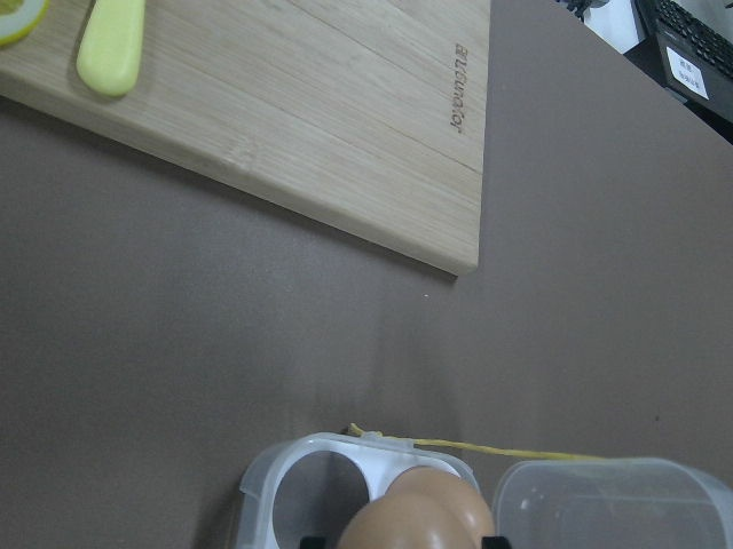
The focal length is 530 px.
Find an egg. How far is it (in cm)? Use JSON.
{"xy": [443, 486], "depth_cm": 20.9}
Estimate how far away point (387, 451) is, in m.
0.22
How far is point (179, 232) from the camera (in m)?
0.23
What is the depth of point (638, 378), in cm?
38.3
